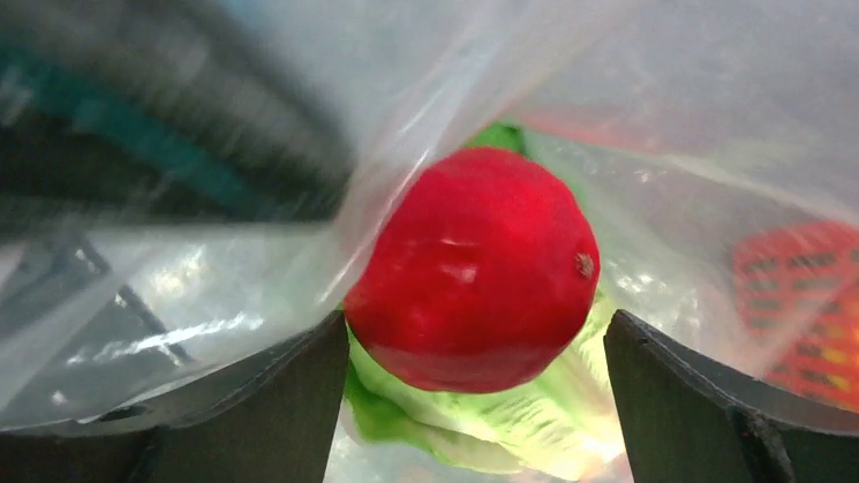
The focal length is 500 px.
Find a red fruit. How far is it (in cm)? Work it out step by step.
Pixel: (468, 302)
Edge pixels: (390, 219), (570, 339)
Span in the image = sqrt((570 - 390)^2 + (339 - 219)^2) = 216 px
Physical span: about 5.7 cm
Depth = focal length * physical span / span in the image = 500 * 5.7 / 216 = 13.2 cm
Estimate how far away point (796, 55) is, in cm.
41.9
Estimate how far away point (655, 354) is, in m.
0.107
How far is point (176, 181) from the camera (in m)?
0.048
